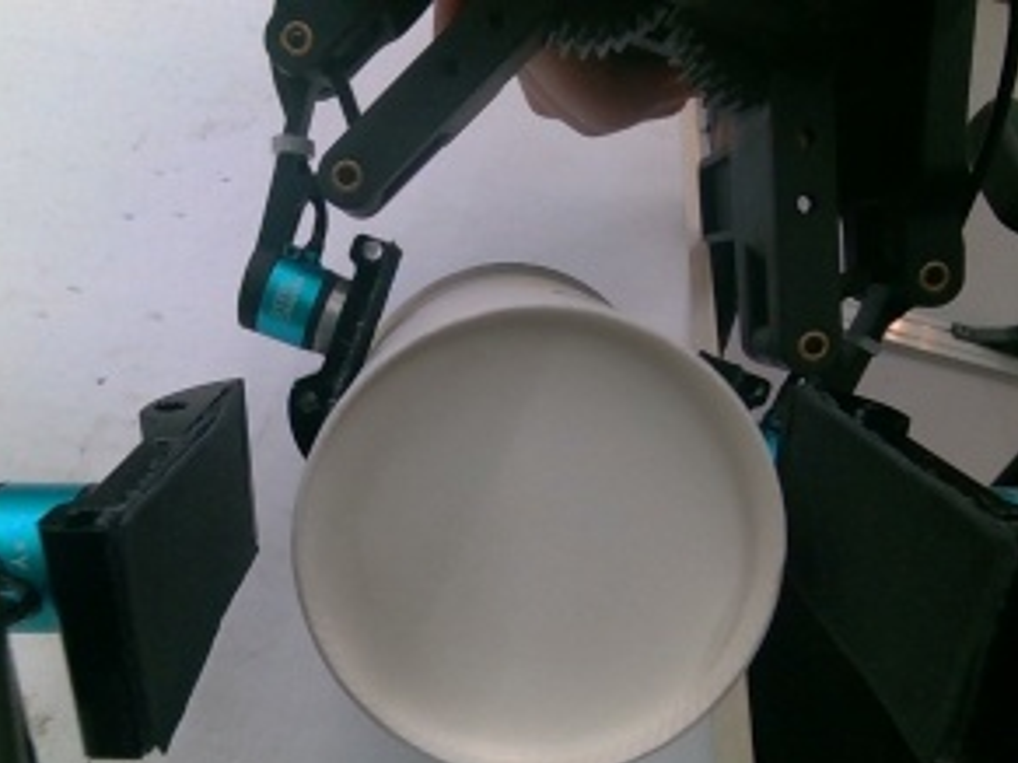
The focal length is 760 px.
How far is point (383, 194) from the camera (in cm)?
12.3
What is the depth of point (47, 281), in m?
0.269
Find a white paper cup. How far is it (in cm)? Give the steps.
Pixel: (540, 509)
Endpoints: (333, 416), (747, 664)
Apparent size = √((747 − 333)² + (664 − 416)²) = 483 px
Actual size ≈ 4.7 cm
Depth = focal length × actual size ÷ apparent size = 760 × 4.7 ÷ 483 = 7.4 cm
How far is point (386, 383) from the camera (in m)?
0.072
